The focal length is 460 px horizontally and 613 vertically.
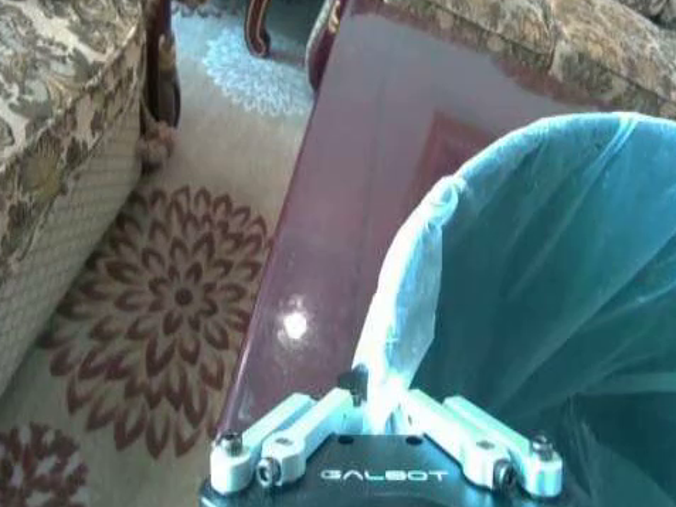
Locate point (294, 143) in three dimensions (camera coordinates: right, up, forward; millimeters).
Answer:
(-140, 269, 1493)

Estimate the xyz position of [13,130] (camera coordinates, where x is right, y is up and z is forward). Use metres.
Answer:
(-0.441, 0.125, 0.626)

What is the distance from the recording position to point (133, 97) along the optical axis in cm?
91.8

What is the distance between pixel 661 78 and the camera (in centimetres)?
138.8

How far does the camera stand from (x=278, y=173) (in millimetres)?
1406

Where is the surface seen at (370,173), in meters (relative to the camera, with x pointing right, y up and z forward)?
(0.049, 0.089, 0.679)

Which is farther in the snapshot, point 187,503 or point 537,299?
point 187,503

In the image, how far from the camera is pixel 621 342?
0.27m

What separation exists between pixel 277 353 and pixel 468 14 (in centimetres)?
115.7

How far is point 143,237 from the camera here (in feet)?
3.86

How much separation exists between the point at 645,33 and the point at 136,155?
5.533 ft

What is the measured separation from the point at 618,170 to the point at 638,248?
0.04 meters

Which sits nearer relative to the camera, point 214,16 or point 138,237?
point 138,237

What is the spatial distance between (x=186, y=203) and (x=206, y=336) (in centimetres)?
32.9

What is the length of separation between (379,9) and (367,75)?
0.23 metres

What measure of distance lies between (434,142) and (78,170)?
1.964 ft

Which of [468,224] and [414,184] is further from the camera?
[414,184]

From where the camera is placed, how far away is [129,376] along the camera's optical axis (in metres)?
0.99

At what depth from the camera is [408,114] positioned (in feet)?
2.62

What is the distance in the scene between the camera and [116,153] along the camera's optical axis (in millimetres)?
1019

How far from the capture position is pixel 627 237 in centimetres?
23.6

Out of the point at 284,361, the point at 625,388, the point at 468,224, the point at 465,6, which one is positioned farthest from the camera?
the point at 465,6

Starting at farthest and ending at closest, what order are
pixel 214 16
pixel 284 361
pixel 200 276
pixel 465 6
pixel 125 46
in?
pixel 214 16
pixel 465 6
pixel 200 276
pixel 125 46
pixel 284 361
